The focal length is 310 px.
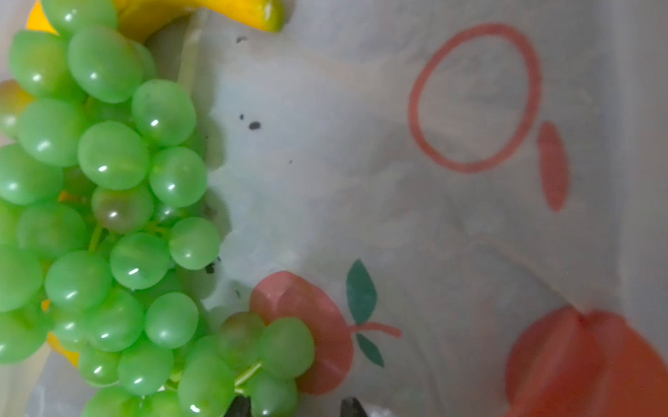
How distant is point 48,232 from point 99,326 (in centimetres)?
3.2

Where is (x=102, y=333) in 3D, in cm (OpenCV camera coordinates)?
(-7.6, 3.8, 9.0)

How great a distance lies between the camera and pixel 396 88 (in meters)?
0.09

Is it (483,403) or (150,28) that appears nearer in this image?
(483,403)

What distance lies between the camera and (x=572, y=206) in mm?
78

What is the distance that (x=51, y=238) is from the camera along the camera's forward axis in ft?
0.28

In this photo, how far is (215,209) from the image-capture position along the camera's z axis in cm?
11.6

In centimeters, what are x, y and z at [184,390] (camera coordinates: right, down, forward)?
(-5.0, 5.7, 9.4)

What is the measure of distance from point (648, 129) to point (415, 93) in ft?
0.15

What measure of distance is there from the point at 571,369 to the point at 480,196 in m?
0.04

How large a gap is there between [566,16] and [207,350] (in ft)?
0.42

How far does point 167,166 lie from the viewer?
0.09 m

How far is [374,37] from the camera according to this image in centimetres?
9.0

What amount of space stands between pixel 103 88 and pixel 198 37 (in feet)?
0.13

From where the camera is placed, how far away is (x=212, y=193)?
0.12 m

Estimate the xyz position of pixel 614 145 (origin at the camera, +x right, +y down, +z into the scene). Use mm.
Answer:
(59, -12, 75)

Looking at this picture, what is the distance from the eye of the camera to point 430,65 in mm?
86

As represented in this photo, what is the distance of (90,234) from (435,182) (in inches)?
4.37

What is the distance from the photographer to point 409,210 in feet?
0.30

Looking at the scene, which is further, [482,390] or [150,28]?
[150,28]
